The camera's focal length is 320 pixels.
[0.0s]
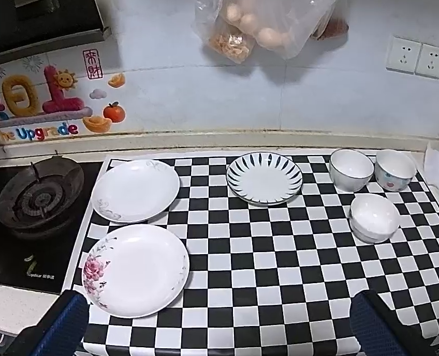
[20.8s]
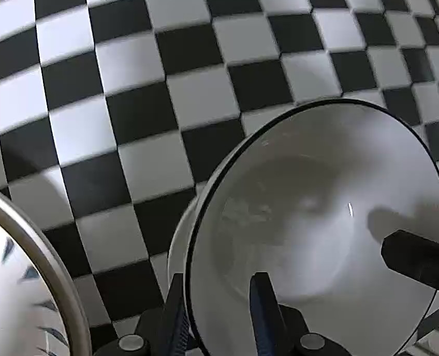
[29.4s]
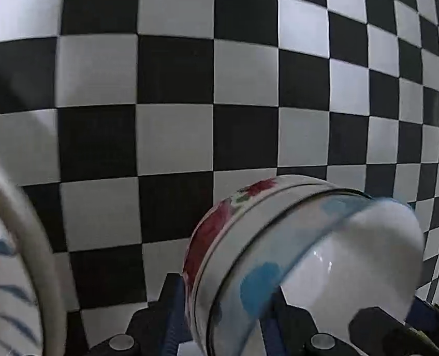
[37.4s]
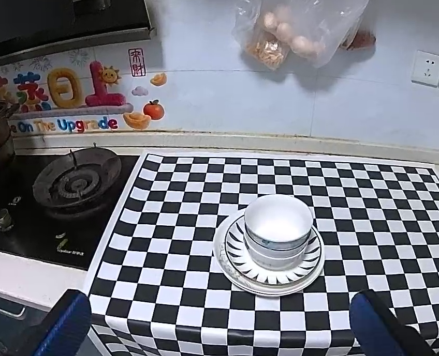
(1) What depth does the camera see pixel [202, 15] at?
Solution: Pixel [202, 15] sits 704 mm from the camera.
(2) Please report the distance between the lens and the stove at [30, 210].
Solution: From where the picture was taken, the stove at [30, 210] is about 724 mm away.
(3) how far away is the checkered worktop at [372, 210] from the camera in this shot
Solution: The distance between the lens and the checkered worktop at [372, 210] is 695 mm.
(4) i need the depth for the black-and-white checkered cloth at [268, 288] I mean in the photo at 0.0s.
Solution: The image puts the black-and-white checkered cloth at [268, 288] at a depth of 549 mm.
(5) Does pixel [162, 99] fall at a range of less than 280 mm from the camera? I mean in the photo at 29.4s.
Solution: Yes.
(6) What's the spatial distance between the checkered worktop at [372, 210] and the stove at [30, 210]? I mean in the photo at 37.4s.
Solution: The vector from the checkered worktop at [372, 210] to the stove at [30, 210] has a length of 859 mm.
